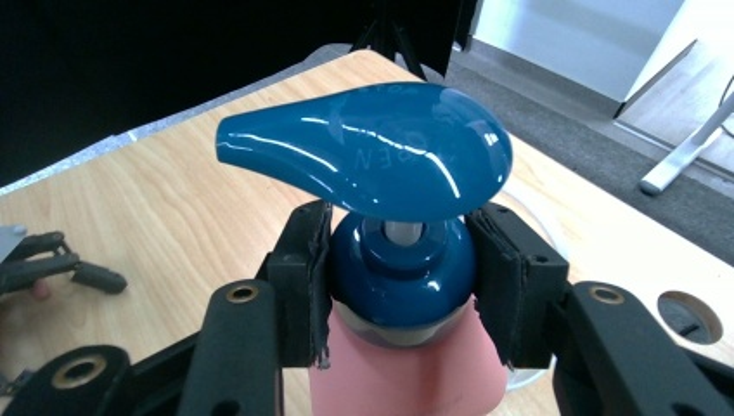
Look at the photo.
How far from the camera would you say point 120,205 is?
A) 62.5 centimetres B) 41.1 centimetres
B)
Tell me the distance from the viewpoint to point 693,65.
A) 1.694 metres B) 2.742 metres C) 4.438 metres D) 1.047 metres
A)
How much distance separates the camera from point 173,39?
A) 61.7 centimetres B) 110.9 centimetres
B)
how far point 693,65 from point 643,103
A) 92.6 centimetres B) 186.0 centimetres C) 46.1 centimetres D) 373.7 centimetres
C)
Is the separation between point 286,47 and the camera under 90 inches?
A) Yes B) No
A)
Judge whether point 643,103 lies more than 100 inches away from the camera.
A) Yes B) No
B)
